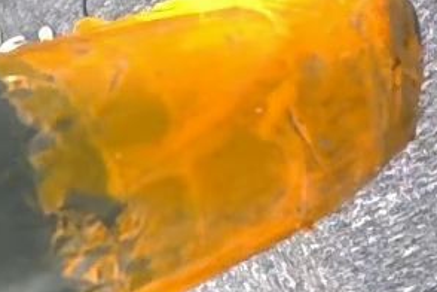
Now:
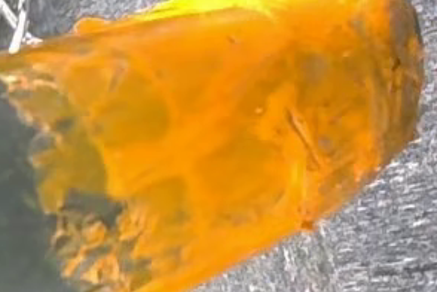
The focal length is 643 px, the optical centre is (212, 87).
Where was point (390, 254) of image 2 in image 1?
[389, 287]
